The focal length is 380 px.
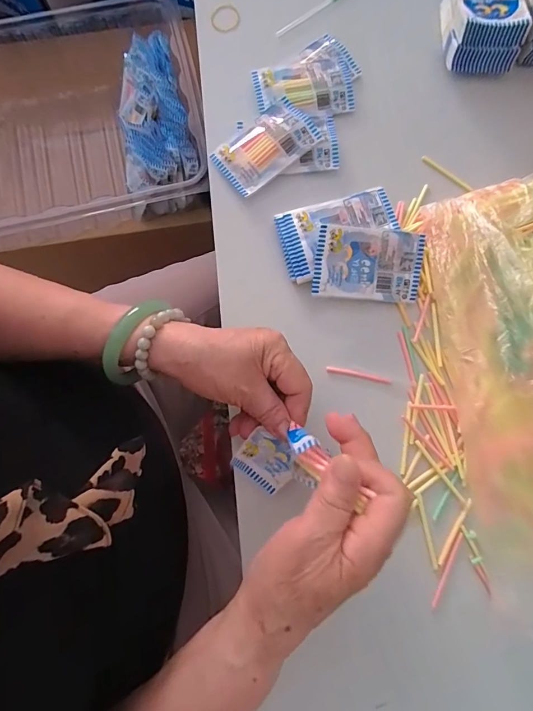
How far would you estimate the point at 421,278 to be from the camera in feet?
1.222

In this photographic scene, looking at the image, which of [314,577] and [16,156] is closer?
[314,577]

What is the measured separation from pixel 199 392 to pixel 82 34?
78.8cm

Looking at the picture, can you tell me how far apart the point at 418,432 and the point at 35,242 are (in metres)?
0.613

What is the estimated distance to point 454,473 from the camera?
0.367 m

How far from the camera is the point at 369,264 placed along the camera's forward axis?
35.9 centimetres

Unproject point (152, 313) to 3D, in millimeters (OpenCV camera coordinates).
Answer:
(-91, -37, 302)

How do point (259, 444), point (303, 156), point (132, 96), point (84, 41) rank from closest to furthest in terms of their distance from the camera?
point (259, 444), point (303, 156), point (132, 96), point (84, 41)

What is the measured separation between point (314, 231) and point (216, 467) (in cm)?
72.1

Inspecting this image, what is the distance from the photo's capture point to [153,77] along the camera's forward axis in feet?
1.813

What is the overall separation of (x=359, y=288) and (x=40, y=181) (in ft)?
2.044

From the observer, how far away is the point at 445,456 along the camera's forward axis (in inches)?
14.42

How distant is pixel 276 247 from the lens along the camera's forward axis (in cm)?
38.7

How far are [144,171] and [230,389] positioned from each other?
42.8 centimetres

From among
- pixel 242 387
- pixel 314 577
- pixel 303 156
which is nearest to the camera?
pixel 314 577

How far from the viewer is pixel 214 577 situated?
0.384 m

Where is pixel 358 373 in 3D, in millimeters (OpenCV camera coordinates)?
(87, 12, 372)

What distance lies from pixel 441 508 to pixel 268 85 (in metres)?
0.449

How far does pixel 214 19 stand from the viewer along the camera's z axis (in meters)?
0.391

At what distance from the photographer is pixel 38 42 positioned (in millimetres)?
635

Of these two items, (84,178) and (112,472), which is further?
(84,178)

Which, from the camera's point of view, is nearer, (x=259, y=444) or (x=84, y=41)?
(x=259, y=444)

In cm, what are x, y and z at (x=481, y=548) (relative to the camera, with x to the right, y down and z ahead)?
(18.0, 15.5, 35.5)
